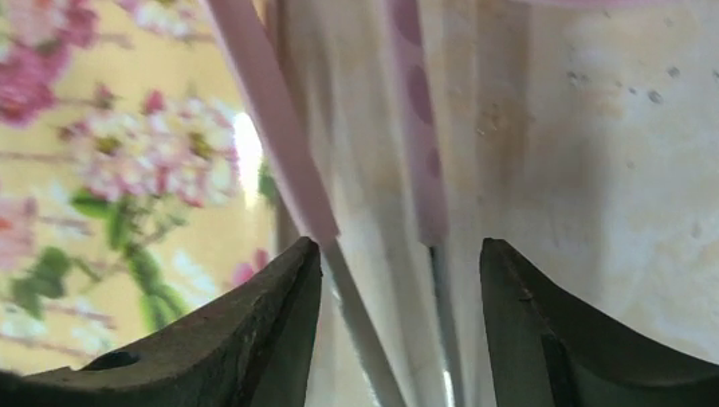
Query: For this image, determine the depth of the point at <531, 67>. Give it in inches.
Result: It's roughly 6.0 in from the lens.
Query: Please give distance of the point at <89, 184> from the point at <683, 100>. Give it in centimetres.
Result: About 19.7 cm apart.
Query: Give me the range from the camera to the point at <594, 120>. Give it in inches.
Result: About 5.8 in from the camera.
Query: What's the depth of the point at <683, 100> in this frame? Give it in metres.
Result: Roughly 0.139 m.
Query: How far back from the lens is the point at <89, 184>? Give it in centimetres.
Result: It's 21.9 cm away.
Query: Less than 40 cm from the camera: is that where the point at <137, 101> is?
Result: Yep.
